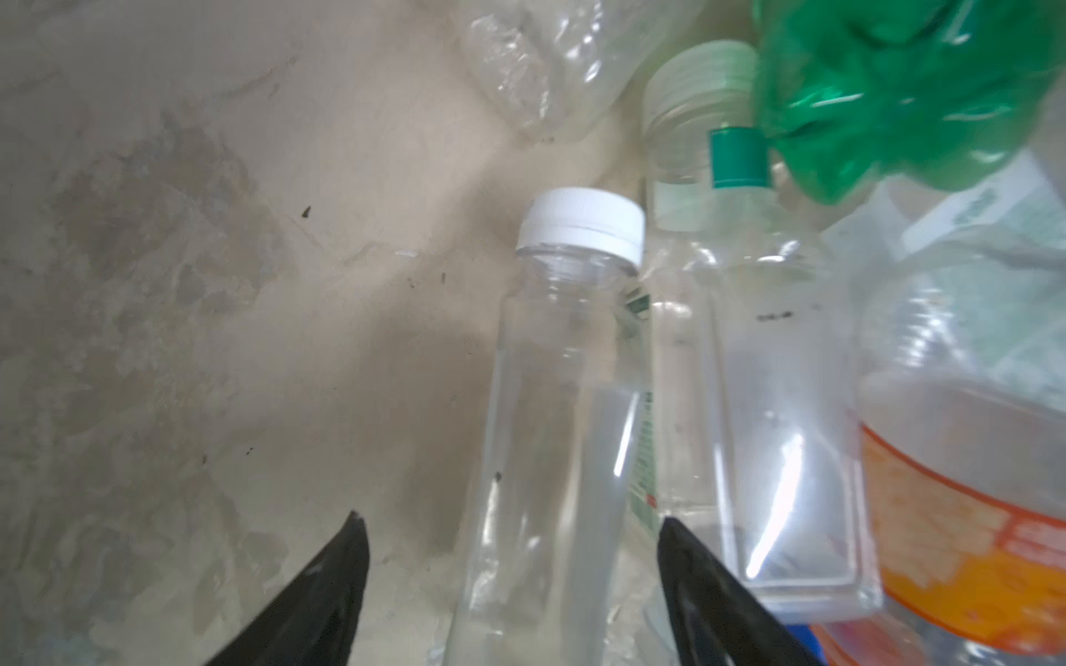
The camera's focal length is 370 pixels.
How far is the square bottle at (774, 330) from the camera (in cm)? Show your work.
True size ≈ 5.3 cm
Edges: (649, 345), (843, 323)
Size in the image = √((843 - 649)² + (345 - 323)²) = 195 px
Depth = focal length · true size / size in the image = 370 · 5.3 / 195 = 10.1 cm
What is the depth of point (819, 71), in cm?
9.0
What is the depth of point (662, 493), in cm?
10.5
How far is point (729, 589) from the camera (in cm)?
6.8
